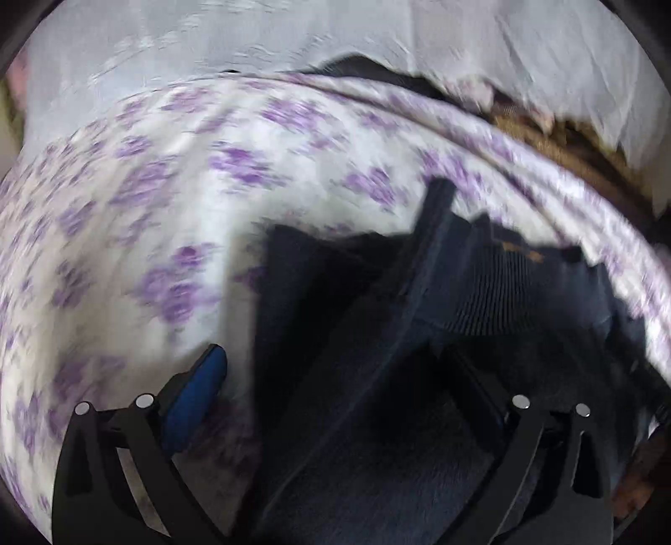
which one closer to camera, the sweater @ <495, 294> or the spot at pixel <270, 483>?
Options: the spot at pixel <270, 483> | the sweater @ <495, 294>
the spot at pixel <270, 483>
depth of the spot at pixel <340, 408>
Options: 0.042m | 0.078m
0.078m
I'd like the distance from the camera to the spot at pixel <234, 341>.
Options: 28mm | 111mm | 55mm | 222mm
111mm
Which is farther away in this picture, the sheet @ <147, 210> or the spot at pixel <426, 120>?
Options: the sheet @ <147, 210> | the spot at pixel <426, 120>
the spot at pixel <426, 120>
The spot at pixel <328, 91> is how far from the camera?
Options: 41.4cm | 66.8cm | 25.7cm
25.7cm
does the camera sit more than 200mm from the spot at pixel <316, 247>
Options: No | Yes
No
